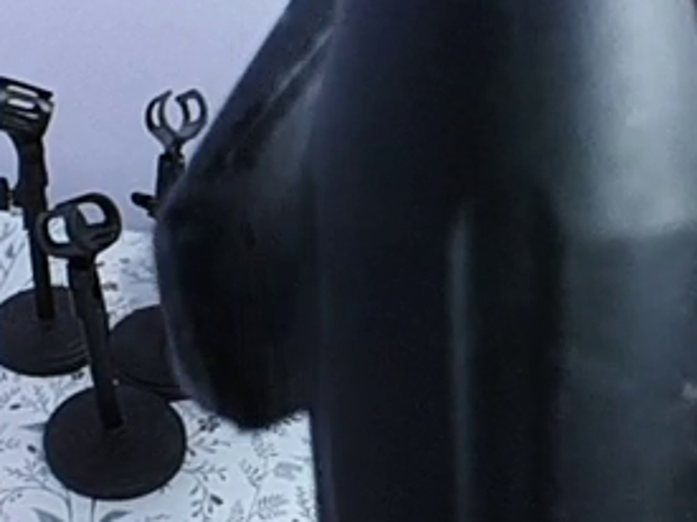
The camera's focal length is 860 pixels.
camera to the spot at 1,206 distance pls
roughly 66.7 centimetres
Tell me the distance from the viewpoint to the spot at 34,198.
roughly 65.8 centimetres
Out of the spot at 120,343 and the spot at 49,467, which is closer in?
the spot at 49,467
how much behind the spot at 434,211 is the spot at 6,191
roughly 61.3 centimetres
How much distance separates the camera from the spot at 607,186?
roughly 4.8 centimetres
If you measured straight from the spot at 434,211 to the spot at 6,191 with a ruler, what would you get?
roughly 67.7 centimetres
